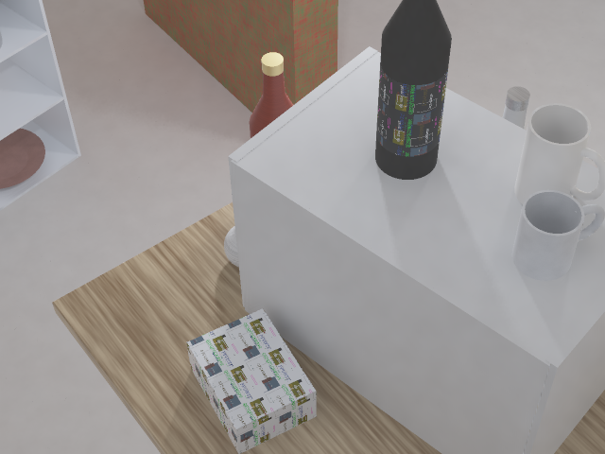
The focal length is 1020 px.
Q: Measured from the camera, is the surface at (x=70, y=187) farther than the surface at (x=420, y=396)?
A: yes
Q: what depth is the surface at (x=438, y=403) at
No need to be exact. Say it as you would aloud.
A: one hundred twenty-six centimetres
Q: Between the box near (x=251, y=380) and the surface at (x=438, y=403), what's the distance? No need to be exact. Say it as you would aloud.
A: twenty-five centimetres
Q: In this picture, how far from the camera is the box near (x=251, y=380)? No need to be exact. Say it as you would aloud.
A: one hundred thirty-three centimetres
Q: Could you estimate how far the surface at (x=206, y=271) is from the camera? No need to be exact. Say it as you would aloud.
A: one hundred fifty-three centimetres
